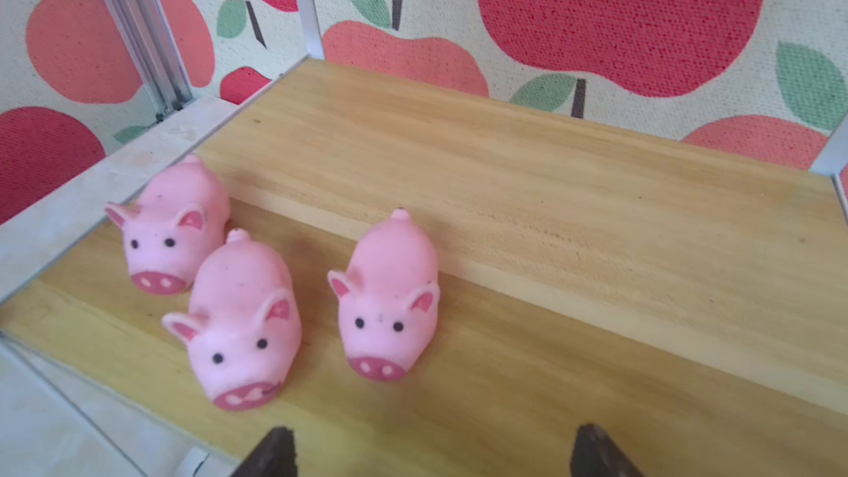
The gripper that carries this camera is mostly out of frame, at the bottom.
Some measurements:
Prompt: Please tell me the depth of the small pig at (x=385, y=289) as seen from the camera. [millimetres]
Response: 128 mm

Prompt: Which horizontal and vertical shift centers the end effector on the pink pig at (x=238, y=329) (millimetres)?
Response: 52 mm to the left and 3 mm up

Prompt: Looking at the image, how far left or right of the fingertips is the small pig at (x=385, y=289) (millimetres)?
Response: 12 mm to the left

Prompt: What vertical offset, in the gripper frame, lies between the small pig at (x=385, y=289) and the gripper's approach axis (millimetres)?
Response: 7 mm up

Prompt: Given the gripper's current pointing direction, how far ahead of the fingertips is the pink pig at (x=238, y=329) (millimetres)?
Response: 31 mm

